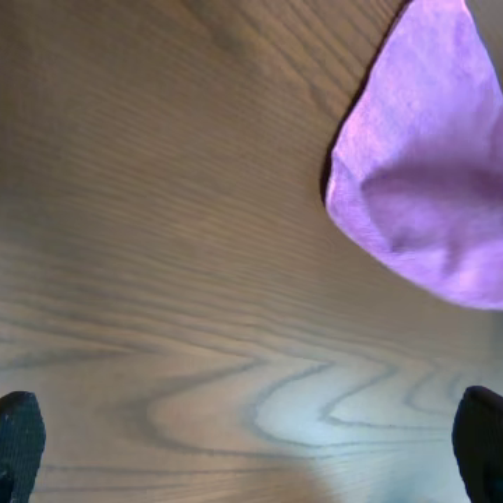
[INFO] lens-to-purple cloth @ 424,127 distance: 14.7 inches
[INFO] the purple cloth @ 424,127 left or right of hand: Right
